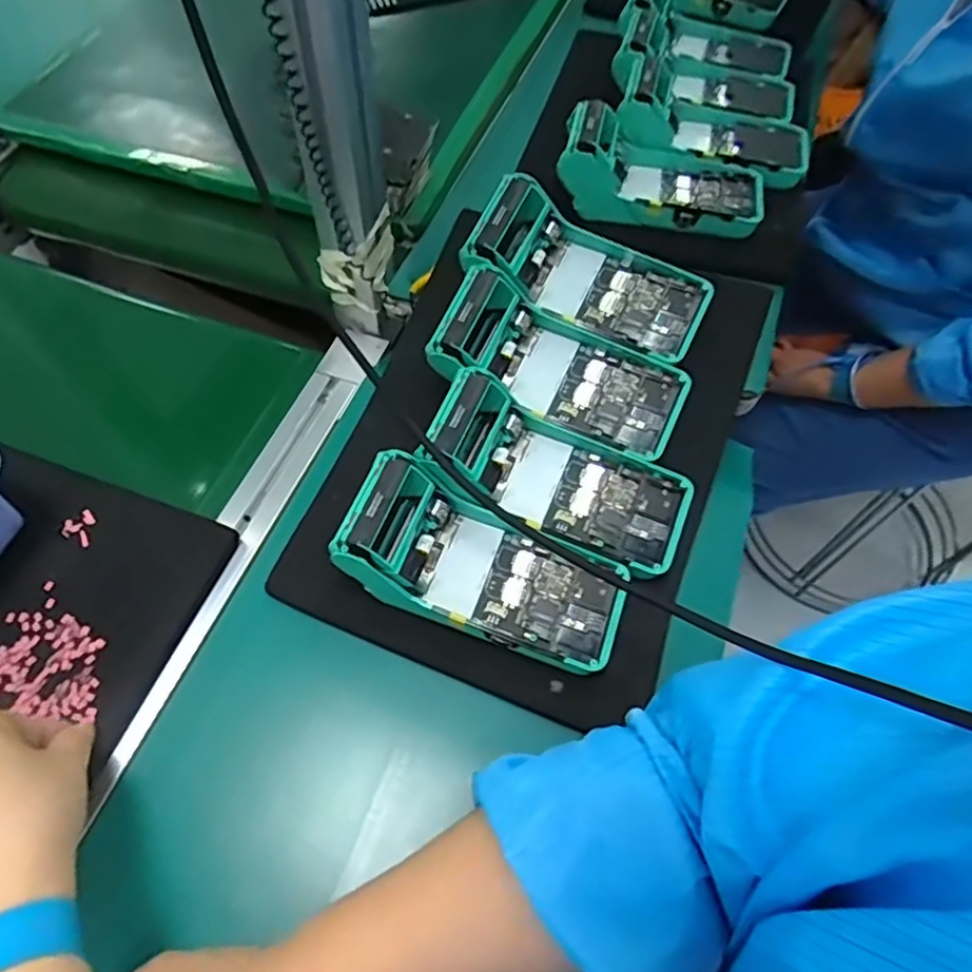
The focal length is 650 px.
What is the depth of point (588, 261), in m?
0.45
